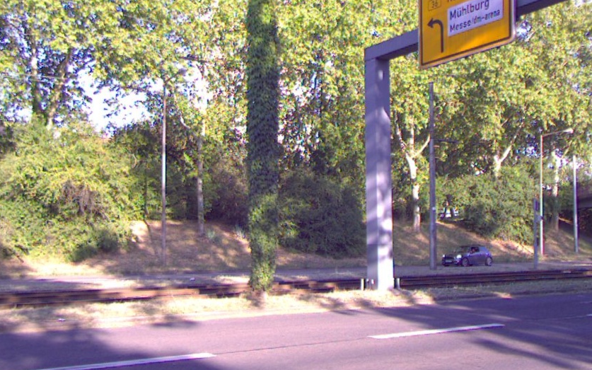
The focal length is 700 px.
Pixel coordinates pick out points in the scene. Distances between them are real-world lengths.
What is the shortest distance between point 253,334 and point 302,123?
46207 millimetres

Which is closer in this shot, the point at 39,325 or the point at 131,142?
the point at 39,325

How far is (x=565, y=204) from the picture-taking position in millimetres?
68427

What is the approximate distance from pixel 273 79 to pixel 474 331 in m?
6.92

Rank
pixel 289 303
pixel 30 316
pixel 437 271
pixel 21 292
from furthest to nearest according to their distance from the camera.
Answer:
pixel 437 271 → pixel 21 292 → pixel 289 303 → pixel 30 316

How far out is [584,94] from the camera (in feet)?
218

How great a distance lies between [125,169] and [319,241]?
13.7 metres

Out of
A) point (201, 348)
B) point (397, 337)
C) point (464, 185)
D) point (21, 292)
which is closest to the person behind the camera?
point (201, 348)

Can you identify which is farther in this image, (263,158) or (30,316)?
(263,158)

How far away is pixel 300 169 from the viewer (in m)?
50.8

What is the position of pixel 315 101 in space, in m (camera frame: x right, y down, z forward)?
(1.52, -6.43, 56.58)

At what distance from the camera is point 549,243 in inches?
2447

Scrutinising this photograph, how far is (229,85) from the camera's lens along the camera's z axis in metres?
53.0

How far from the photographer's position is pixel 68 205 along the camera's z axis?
36.0 meters

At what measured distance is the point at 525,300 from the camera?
1586 cm

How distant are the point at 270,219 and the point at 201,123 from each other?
30630 millimetres

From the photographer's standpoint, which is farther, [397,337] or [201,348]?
[397,337]

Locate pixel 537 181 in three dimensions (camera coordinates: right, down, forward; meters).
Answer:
(19.88, -0.24, 58.59)

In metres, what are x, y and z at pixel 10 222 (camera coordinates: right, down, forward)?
(-14.65, 1.84, 35.02)

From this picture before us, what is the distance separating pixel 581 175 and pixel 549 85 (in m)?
21.6

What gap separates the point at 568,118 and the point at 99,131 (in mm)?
38005

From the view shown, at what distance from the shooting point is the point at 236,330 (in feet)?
35.7

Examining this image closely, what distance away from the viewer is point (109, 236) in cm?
3798
